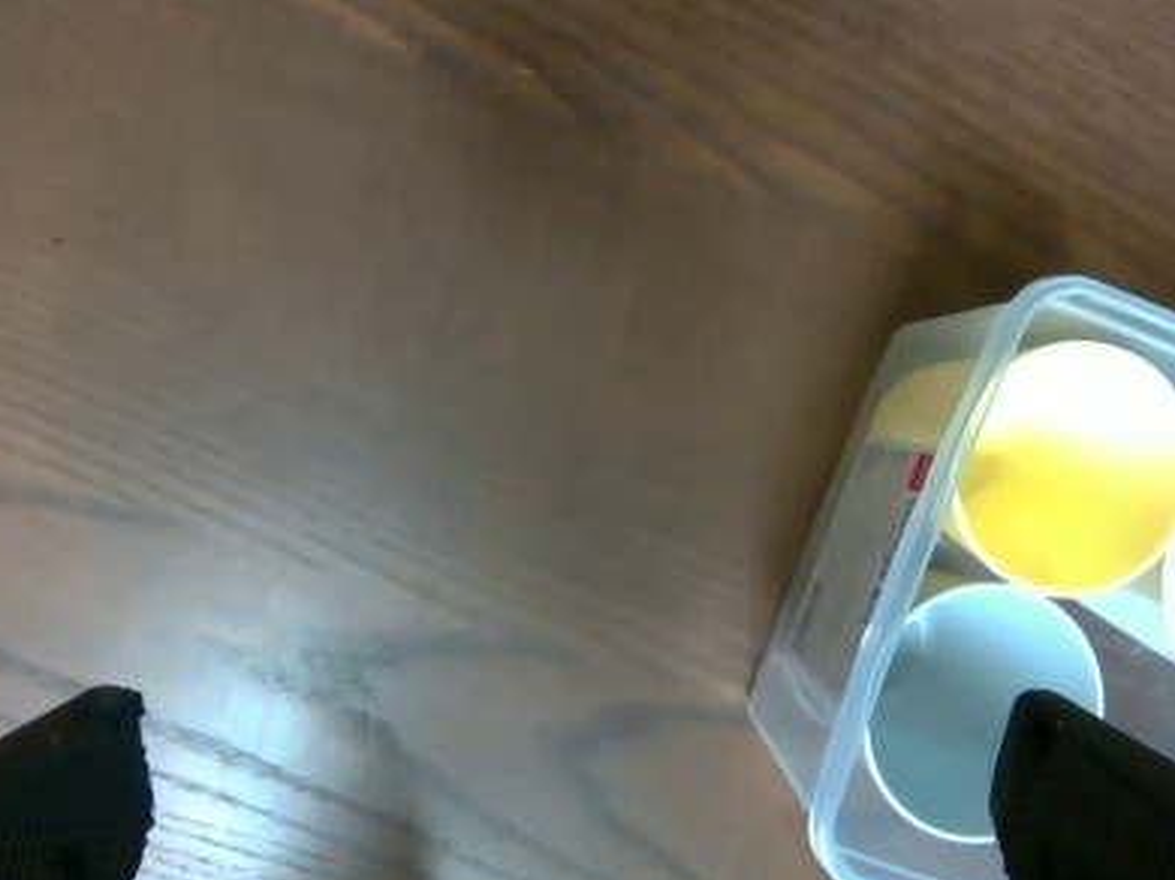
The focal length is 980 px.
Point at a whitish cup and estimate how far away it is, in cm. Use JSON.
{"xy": [989, 640], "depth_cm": 28.5}
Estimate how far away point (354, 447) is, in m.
0.346
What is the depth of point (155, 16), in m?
0.330
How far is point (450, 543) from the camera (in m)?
0.352
